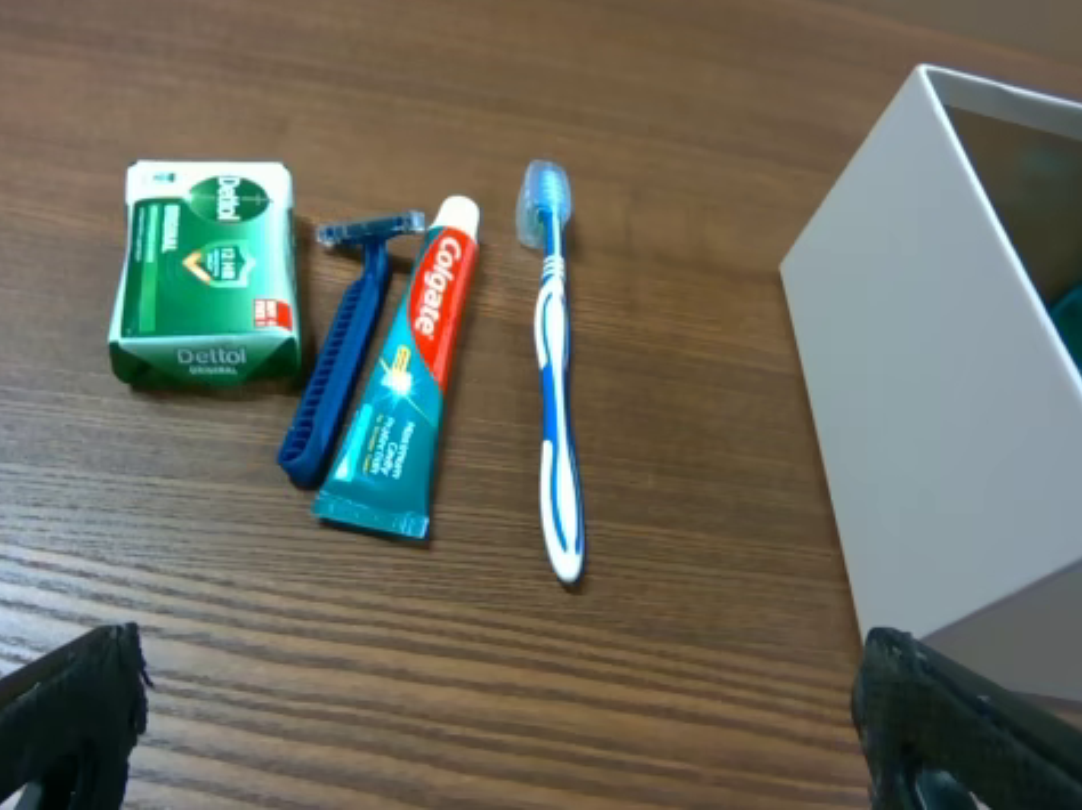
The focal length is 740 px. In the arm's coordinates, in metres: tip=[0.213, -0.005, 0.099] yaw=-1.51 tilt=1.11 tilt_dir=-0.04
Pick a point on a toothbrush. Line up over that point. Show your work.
Toothbrush: at (544, 197)
Spot straight below the gripper: (409, 805)
Offset right in the image ~ 0.036 m
Offset up in the image ~ 0.221 m
Image right, in the arm's axes = (cos(yaw), sin(yaw)) = (cos(-1.51), sin(-1.51)) = (0.061, -0.998)
Image up, in the arm's axes = (-sin(yaw), cos(yaw)) = (0.998, 0.061)
Move = offset right * image right + offset up * image up = 0.036 * (0.061, -0.998) + 0.221 * (0.998, 0.061) = (0.223, -0.022) m
Goal = tip + move = (0.213, -0.005) + (0.223, -0.022) = (0.436, -0.027) m
Length of the move = sqrt(0.223**2 + (-0.022)**2) = 0.224 m
Lined up before the move (within 0.02 m)? 0.224 >= 0.02, so no
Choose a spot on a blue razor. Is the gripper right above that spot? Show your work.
Blue razor: at (307, 448)
Spot straight below the gripper: (409, 805)
Offset right in the image ~ -0.040 m
Offset up in the image ~ 0.096 m
Image right, in the arm's axes = (cos(yaw), sin(yaw)) = (cos(-1.51), sin(-1.51)) = (0.061, -0.998)
Image up, in the arm's axes = (-sin(yaw), cos(yaw)) = (0.998, 0.061)
Move = offset right * image right + offset up * image up = -0.040 * (0.061, -0.998) + 0.096 * (0.998, 0.061) = (0.093, 0.046) m
Goal = tip + move = (0.213, -0.005) + (0.093, 0.046) = (0.306, 0.041) m
Length of the move = sqrt(0.093**2 + 0.046**2) = 0.104 m
Lined up (within 0.02 m)? 0.104 >= 0.02, so no
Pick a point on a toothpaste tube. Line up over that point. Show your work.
Toothpaste tube: at (373, 498)
Spot straight below the gripper: (409, 805)
Offset right in the image ~ -0.018 m
Offset up in the image ~ 0.082 m
Image right, in the arm's axes = (cos(yaw), sin(yaw)) = (cos(-1.51), sin(-1.51)) = (0.061, -0.998)
Image up, in the arm's axes = (-sin(yaw), cos(yaw)) = (0.998, 0.061)
Move = offset right * image right + offset up * image up = -0.018 * (0.061, -0.998) + 0.082 * (0.998, 0.061) = (0.081, 0.023) m
Goal = tip + move = (0.213, -0.005) + (0.081, 0.023) = (0.294, 0.018) m
Length of the move = sqrt(0.081**2 + 0.023**2) = 0.084 m
Lined up before the move (within 0.02 m)? 0.084 >= 0.02, so no
